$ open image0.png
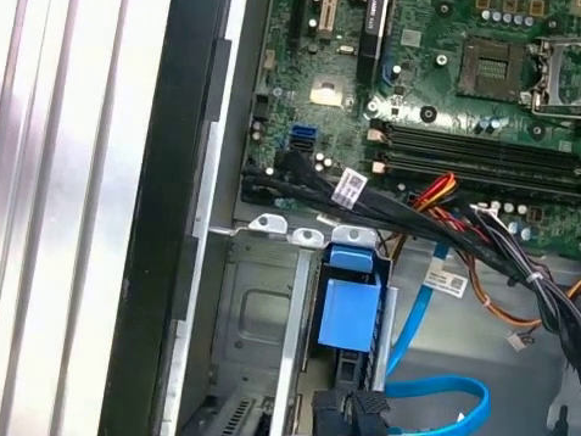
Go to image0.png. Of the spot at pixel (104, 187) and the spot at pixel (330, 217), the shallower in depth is the spot at pixel (330, 217).
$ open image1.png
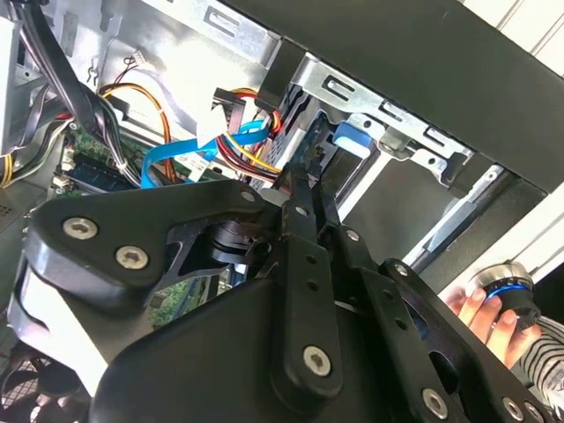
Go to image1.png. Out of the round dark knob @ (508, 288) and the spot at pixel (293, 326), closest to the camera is the spot at pixel (293, 326).
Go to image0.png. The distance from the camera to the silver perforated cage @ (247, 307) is 34.8 centimeters.
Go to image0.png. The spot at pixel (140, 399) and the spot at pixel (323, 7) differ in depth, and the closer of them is the spot at pixel (140, 399).
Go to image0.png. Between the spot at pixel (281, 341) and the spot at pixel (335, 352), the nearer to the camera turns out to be the spot at pixel (335, 352).
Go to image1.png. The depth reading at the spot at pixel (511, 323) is 36.7 centimeters.
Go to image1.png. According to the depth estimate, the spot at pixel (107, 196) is 8.0 centimeters from the camera.
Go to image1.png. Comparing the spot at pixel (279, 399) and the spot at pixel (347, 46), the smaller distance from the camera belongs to the spot at pixel (279, 399).
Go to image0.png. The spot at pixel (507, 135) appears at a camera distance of 32.5 centimeters.
